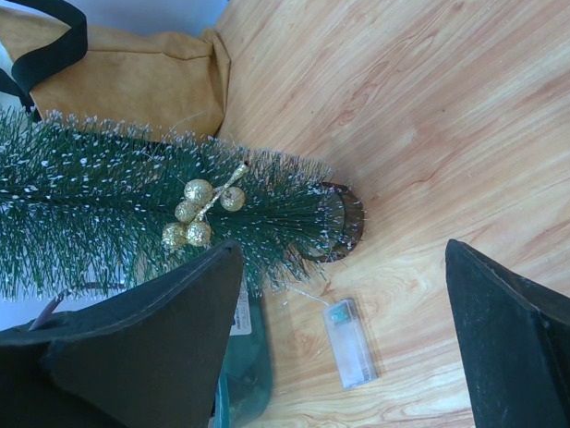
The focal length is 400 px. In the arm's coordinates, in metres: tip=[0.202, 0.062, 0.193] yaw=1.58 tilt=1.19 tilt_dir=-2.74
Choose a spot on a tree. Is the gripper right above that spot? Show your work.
Tree: pixel (70, 187)
Spot straight below the gripper: (521, 257)
Gap right in the picture ≈ -0.127 m
Gap up in the picture ≈ 0.035 m
Picture right, in the arm's axes = (cos(yaw), sin(yaw)) = (cos(1.58), sin(1.58)) = (-0.009, 1.000)
Picture up, in the arm's axes = (-sin(yaw), cos(yaw)) = (-1.000, -0.009)
Move = gap right × picture right + gap up × picture up = -0.127 × (-0.009, 1.000) + 0.035 × (-1.000, -0.009) = (-0.034, -0.127) m
Goal = tip + move = (0.202, 0.062) + (-0.034, -0.127) = (0.168, -0.065) m
Length of the move = √((-0.034)² + (-0.127)²) = 0.131 m
Lined up (within 0.02 m)? 0.131 ≥ 0.02, so no
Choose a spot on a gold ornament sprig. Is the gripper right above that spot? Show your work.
Gold ornament sprig: pixel (189, 231)
Spot straight below the gripper: (521, 257)
Gap right in the picture ≈ -0.100 m
Gap up in the picture ≈ 0.014 m
Picture right, in the arm's axes = (cos(yaw), sin(yaw)) = (cos(1.58), sin(1.58)) = (-0.009, 1.000)
Picture up, in the arm's axes = (-sin(yaw), cos(yaw)) = (-1.000, -0.009)
Move = gap right × picture right + gap up × picture up = -0.100 × (-0.009, 1.000) + 0.014 × (-1.000, -0.009) = (-0.013, -0.100) m
Goal = tip + move = (0.202, 0.062) + (-0.013, -0.100) = (0.189, -0.038) m
Length of the move = √((-0.013)² + (-0.100)²) = 0.101 m
Lined up (within 0.02 m)? 0.101 ≥ 0.02, so no
